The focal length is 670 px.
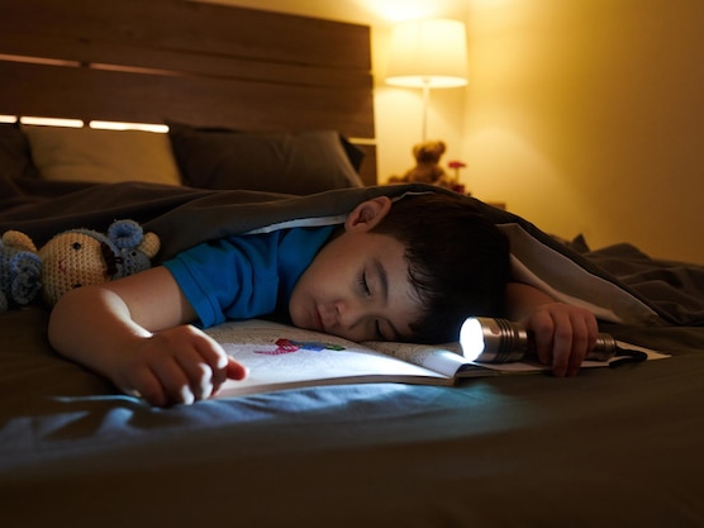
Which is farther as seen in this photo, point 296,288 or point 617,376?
point 296,288

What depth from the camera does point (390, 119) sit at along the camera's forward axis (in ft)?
10.4

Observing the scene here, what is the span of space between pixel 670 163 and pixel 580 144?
0.45 metres

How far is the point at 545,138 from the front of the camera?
2870 mm

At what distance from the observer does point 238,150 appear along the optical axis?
7.21 ft

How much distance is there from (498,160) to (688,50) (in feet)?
3.60

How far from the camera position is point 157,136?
2214 mm

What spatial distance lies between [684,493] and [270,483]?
28 cm

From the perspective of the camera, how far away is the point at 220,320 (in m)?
0.87

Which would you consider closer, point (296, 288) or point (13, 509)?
point (13, 509)

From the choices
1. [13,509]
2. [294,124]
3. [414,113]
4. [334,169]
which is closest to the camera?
[13,509]

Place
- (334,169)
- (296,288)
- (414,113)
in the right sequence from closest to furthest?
1. (296,288)
2. (334,169)
3. (414,113)

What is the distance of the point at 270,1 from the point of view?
9.03 ft

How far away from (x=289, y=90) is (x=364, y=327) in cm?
203

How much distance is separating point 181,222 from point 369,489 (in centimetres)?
67

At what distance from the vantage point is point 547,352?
78cm

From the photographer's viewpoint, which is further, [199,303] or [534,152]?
[534,152]

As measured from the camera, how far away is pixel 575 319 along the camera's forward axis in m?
0.79

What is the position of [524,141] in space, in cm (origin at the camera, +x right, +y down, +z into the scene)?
(78, -55, 300)

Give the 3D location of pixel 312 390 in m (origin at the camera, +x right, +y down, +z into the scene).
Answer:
(-0.04, 0.11, 0.59)

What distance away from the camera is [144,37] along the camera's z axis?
2.45 metres

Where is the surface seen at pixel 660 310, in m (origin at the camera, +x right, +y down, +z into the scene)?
(0.47, 0.07, 1.03)

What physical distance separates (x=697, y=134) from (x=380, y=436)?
2.09 m
